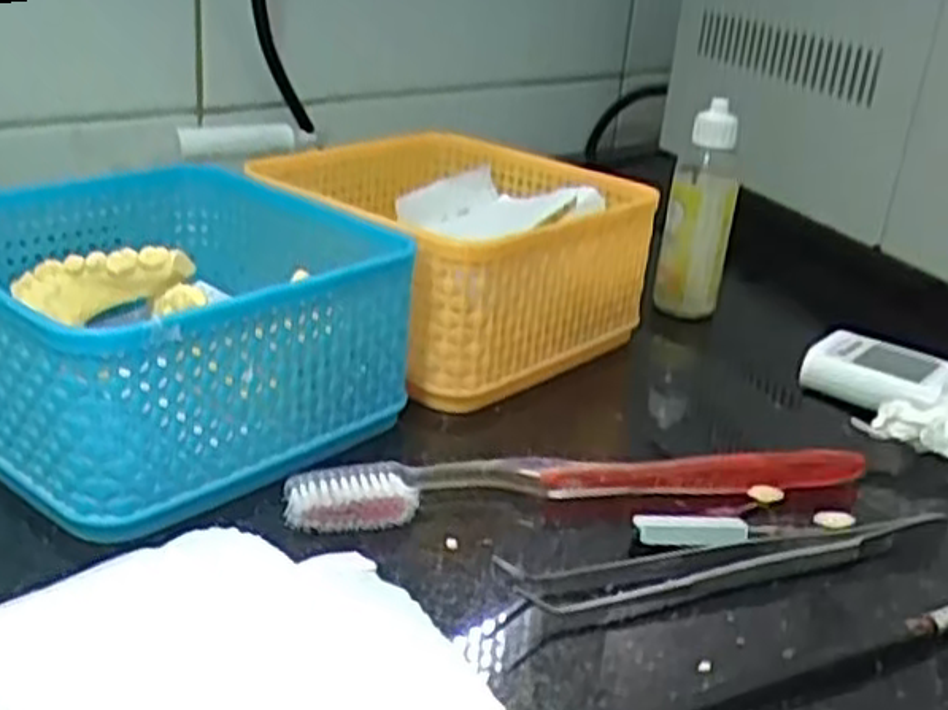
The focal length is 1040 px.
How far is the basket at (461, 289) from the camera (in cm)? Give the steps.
Opposite edges: (264, 181), (643, 184)
Actual span across the view: about 15.9 cm
Apparent span = sqrt((643 - 264)^2 + (184 - 181)^2) = 379 px
Depth = focal length * actual span / apparent span = 1040 * 15.9 / 379 = 43.6 cm
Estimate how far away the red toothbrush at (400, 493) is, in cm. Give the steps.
Opposite edges: (281, 500), (862, 475)
Actual span across the view: about 18.1 cm
Apparent span = sqrt((862 - 281)^2 + (500 - 475)^2) = 582 px
Depth = focal length * actual span / apparent span = 1040 * 18.1 / 582 = 32.3 cm
